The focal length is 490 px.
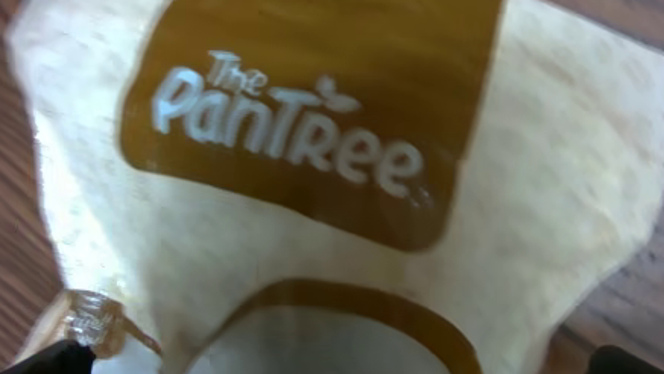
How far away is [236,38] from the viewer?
104mm

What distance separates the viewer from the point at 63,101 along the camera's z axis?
11.1 centimetres

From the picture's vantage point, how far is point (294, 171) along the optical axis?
9.5 cm

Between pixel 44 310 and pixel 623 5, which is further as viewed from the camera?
pixel 44 310

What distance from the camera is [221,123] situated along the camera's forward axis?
0.324ft

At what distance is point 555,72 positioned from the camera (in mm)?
104

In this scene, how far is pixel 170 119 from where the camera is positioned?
0.334 feet

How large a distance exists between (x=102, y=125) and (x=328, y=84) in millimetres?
50

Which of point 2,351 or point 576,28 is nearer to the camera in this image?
point 576,28

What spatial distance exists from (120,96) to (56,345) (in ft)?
0.166

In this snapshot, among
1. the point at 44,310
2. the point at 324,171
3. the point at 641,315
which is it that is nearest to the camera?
the point at 324,171

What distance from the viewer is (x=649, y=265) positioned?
0.375ft

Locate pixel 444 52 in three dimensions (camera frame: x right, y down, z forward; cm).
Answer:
(2.3, -2.8, 10.1)

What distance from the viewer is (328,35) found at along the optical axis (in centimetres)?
10.2

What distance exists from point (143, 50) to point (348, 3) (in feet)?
0.148

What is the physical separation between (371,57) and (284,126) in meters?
0.023

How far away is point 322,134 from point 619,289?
0.268ft

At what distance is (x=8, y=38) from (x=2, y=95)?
0.057 ft

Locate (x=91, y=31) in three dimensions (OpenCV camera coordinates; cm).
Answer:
(-5.4, -3.5, 11.2)

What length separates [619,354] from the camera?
0.277 ft

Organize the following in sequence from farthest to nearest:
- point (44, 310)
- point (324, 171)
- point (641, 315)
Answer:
point (44, 310) > point (641, 315) > point (324, 171)

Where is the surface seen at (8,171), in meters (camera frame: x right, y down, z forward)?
(-0.096, -0.005, 0.150)

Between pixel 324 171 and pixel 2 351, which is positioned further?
pixel 2 351
